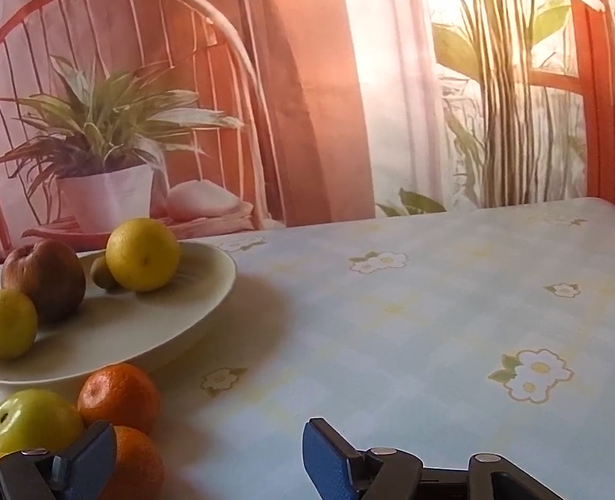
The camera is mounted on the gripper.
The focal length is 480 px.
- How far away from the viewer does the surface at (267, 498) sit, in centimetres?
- approximately 16.5 centimetres
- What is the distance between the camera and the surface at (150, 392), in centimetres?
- approximately 19.3 centimetres
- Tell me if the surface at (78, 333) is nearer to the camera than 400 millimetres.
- yes
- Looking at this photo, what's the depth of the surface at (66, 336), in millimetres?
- approximately 290 millimetres
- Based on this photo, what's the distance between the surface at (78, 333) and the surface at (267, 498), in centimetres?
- approximately 19.5 centimetres
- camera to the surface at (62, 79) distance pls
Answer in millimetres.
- approximately 509 millimetres
